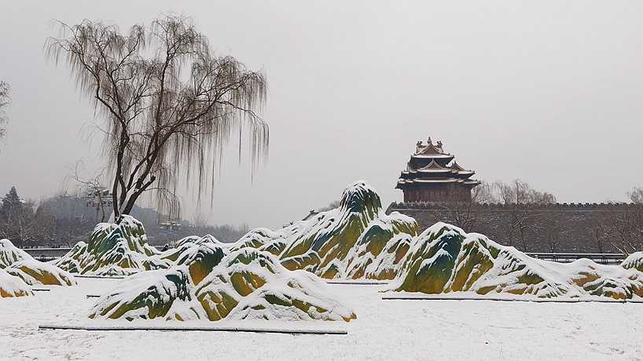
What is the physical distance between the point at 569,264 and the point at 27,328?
9.58 metres

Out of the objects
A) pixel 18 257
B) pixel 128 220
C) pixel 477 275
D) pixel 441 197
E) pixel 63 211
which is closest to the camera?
pixel 477 275

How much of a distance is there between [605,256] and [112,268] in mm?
23229

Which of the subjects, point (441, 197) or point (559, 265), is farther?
point (441, 197)

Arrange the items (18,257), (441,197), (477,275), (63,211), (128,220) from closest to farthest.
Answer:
(477,275)
(18,257)
(128,220)
(441,197)
(63,211)

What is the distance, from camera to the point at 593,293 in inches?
316

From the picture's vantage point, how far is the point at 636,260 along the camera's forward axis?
29.2ft

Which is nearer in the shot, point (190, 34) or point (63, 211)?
point (190, 34)

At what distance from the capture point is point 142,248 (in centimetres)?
1266

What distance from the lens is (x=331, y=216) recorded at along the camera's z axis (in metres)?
12.8

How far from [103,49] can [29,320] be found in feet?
34.3

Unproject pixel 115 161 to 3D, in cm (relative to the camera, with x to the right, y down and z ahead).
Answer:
(-673, -63, 1401)

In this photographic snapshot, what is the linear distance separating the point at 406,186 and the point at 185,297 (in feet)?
115

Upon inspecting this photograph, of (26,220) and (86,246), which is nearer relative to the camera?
(86,246)

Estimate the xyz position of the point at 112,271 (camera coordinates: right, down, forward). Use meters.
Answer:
(-5.58, 2.43, 11.44)

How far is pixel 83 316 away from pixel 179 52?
1048 cm

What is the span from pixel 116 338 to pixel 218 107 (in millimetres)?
10289

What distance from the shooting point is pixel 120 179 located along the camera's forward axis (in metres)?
13.7

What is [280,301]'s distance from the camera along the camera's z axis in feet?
18.9

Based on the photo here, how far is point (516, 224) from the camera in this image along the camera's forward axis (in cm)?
3456

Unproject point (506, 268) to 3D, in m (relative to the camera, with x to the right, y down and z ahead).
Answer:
(3.71, 1.77, 8.58)

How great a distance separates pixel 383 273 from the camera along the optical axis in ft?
35.8

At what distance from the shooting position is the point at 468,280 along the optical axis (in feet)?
28.1
